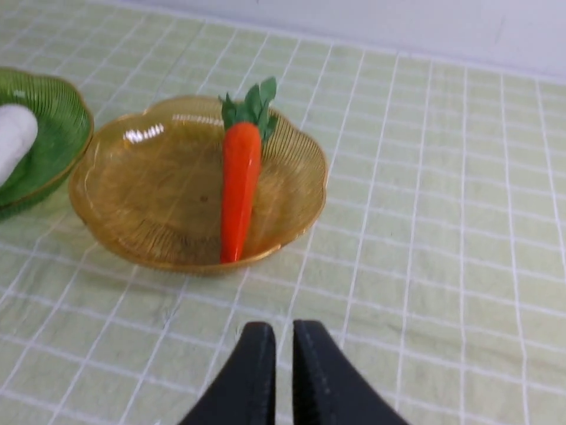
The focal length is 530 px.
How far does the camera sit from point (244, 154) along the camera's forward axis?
1.672ft

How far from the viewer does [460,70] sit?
77.7 centimetres

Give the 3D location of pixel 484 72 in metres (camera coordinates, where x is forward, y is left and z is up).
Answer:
(0.775, -0.286, 0.198)

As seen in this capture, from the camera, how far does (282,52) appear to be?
78.5cm

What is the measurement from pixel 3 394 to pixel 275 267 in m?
0.244

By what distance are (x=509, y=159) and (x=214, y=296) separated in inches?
15.38

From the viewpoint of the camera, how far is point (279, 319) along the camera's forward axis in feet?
1.515

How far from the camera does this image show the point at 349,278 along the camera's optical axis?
1.639 feet

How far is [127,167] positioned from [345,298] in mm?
271

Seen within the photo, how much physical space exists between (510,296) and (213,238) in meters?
0.281

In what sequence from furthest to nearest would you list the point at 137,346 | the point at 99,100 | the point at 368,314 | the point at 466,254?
1. the point at 99,100
2. the point at 466,254
3. the point at 368,314
4. the point at 137,346

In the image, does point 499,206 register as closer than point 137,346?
No

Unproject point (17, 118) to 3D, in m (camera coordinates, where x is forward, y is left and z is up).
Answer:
(0.562, 0.280, 0.099)

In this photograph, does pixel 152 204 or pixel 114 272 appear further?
pixel 152 204

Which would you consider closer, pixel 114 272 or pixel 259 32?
pixel 114 272

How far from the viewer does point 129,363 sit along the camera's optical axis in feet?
1.387

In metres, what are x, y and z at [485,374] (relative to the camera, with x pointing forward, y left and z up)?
(0.437, -0.163, -0.131)

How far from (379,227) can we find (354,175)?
3.25 inches

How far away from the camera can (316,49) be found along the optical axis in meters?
0.796

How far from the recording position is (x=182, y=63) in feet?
2.455

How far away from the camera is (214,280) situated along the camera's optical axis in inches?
19.14

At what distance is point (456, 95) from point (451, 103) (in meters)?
0.022

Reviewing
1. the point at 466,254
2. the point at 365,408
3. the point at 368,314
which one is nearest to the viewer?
the point at 365,408
